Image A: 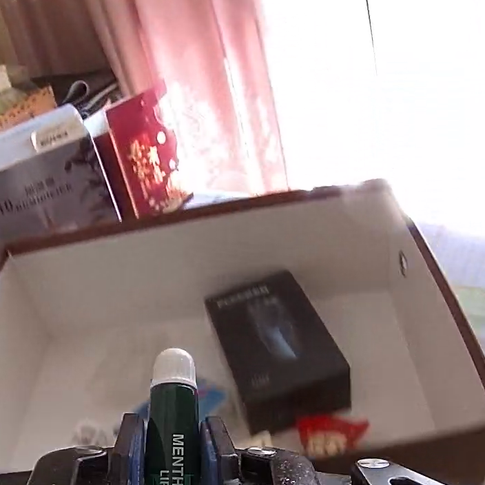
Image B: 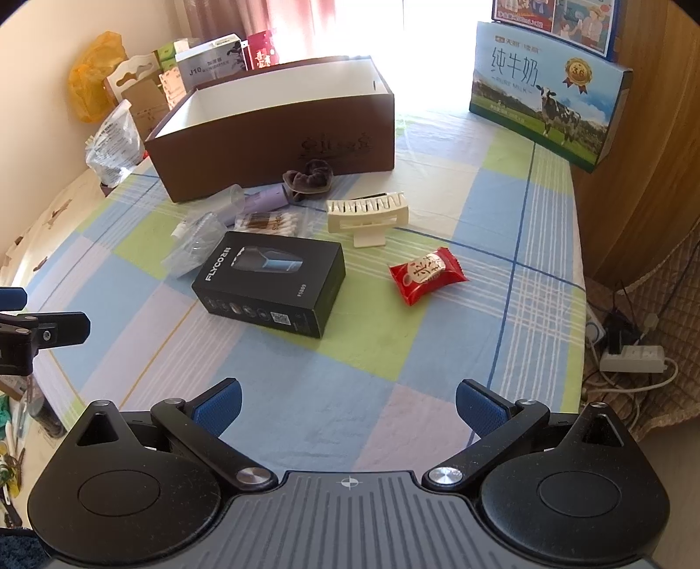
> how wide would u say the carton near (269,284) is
8.8cm.
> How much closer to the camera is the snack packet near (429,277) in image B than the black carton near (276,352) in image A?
7.7cm.
